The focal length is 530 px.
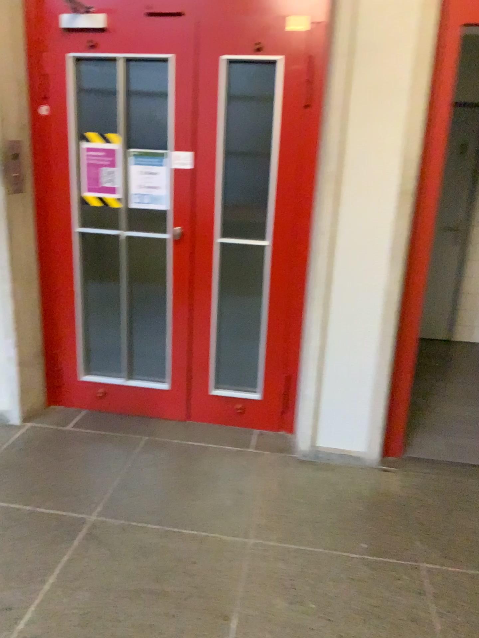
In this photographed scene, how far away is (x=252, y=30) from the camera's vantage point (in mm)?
2502

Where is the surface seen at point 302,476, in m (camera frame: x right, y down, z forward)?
(0.31, 0.80, 2.60)

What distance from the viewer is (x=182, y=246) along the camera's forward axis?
2.84 m

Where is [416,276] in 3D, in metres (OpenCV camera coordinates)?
(0.83, -0.17, 2.49)

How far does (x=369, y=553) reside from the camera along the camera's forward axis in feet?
6.87

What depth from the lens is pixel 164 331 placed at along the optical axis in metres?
2.97

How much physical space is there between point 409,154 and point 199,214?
1067 mm

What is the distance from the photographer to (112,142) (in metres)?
2.79

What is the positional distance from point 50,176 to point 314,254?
1.47 metres

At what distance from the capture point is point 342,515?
2.31 metres

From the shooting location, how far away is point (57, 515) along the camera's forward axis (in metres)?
2.21

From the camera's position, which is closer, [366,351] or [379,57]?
[379,57]

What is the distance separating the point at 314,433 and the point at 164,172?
1.56 meters

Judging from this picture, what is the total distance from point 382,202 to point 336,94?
0.51 m

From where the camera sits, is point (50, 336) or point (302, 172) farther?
point (50, 336)

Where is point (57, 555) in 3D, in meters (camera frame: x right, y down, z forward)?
(-0.68, 0.92, 2.00)

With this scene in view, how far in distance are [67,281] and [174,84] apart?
1219 mm

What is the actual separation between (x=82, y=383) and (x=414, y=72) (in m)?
2.37

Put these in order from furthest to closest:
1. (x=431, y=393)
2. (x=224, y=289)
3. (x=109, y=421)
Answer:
(x=431, y=393) → (x=109, y=421) → (x=224, y=289)

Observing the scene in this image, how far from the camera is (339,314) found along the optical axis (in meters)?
2.56

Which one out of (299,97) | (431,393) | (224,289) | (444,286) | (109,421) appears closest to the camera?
(299,97)

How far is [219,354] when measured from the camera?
9.71 feet
